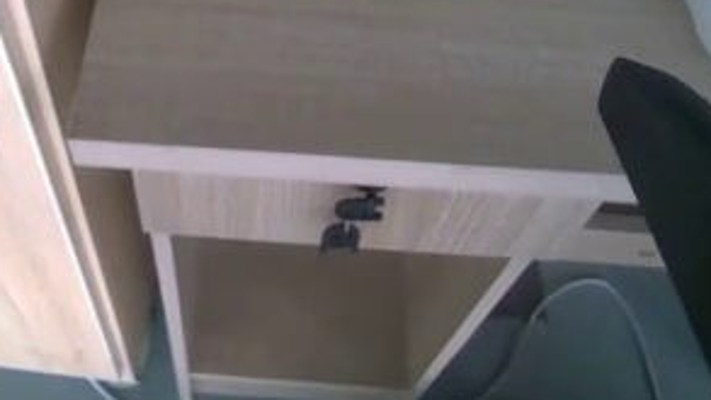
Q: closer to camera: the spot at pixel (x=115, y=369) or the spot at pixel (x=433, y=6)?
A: Pretty sure it's the spot at pixel (x=433, y=6).
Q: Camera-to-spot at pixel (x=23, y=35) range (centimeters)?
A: Around 42.4 centimeters.
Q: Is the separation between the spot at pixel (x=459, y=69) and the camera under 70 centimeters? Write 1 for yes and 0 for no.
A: 1
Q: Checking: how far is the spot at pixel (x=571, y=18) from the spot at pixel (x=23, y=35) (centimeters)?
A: It comes to 33.5 centimeters.
